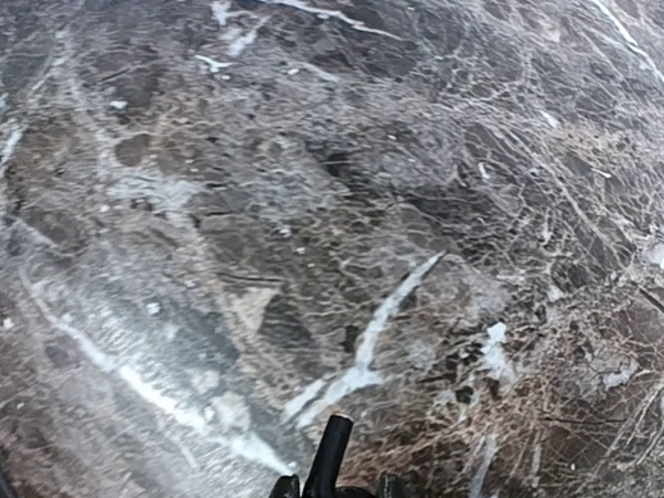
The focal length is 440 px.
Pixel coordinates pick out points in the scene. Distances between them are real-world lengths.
Measured point to point, the spot at pixel column 96, row 368 and the spot at pixel column 219, row 330 are 49 mm apart.
Of the spot at pixel column 96, row 368 and the spot at pixel column 383, row 74, the camera is closer to the spot at pixel column 96, row 368.
The spot at pixel column 563, row 402 appears at a camera distance of 122 mm.
